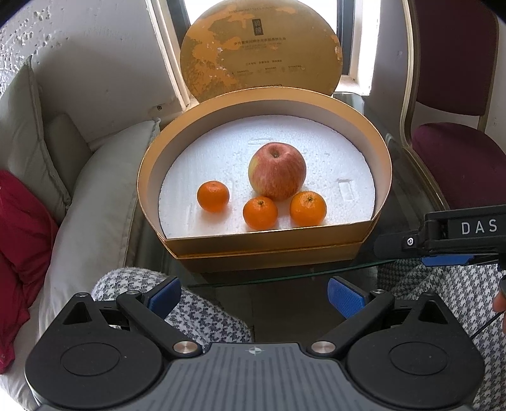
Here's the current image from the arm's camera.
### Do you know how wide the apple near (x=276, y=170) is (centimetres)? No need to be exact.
Approximately 7 centimetres.

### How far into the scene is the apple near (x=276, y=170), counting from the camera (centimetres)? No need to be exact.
Approximately 29 centimetres.

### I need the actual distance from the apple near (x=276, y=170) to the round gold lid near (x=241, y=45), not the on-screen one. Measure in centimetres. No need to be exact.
Approximately 34 centimetres.

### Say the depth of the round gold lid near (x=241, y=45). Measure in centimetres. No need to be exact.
Approximately 40 centimetres.

